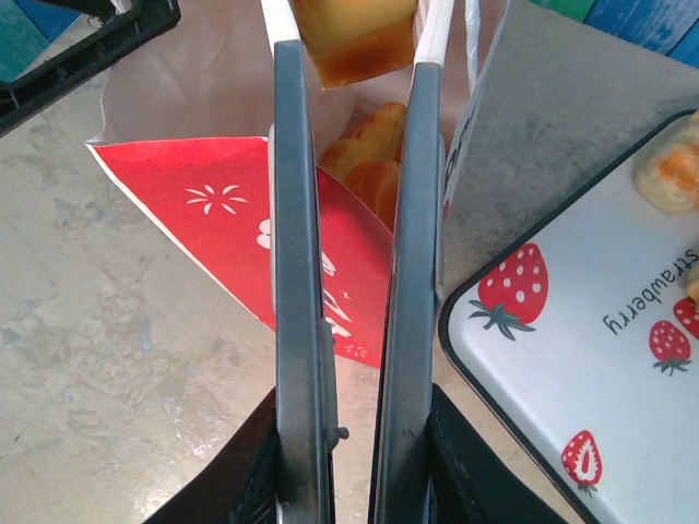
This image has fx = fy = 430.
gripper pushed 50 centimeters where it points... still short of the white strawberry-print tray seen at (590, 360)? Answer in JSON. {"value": false}
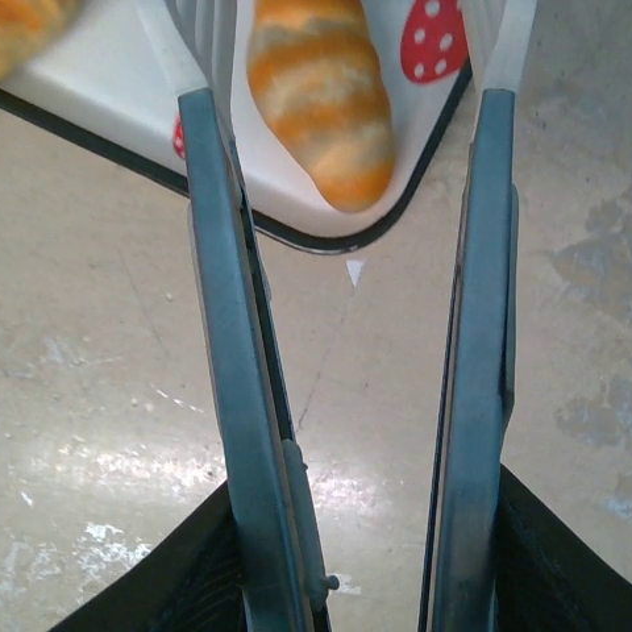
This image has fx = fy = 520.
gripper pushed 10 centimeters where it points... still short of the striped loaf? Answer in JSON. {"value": true}
